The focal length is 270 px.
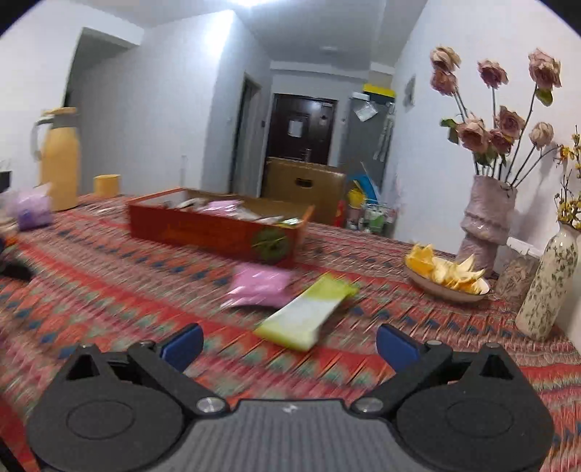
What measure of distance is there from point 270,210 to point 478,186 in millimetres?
507

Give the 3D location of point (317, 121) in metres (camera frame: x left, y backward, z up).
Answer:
(-0.466, -4.362, 2.524)

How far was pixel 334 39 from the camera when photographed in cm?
268.8

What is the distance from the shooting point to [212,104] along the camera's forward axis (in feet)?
8.311

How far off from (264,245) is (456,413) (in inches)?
14.90

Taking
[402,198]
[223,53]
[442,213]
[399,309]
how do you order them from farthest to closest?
1. [223,53]
2. [402,198]
3. [442,213]
4. [399,309]

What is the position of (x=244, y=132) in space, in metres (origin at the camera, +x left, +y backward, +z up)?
(0.716, -3.741, 1.975)

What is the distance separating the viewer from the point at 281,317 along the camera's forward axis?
0.872 feet

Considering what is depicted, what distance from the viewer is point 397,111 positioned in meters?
2.417

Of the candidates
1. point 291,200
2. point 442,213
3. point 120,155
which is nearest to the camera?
point 442,213

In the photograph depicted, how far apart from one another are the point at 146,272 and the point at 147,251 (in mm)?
81

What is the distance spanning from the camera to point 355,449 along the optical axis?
0.042 metres

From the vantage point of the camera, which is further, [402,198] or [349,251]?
[402,198]

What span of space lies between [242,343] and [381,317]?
180mm

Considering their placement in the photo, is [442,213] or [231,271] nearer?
[231,271]

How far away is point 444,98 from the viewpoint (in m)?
1.113

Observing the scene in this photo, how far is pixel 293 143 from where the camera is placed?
4.560 metres

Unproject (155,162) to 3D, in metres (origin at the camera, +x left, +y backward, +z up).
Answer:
(1.633, -2.794, 1.200)

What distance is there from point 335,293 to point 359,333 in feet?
0.205

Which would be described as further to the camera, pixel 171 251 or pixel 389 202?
pixel 389 202

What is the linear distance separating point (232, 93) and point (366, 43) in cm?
193.7

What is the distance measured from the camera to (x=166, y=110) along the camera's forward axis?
2554 mm

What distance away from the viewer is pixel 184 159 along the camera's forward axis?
8.998ft
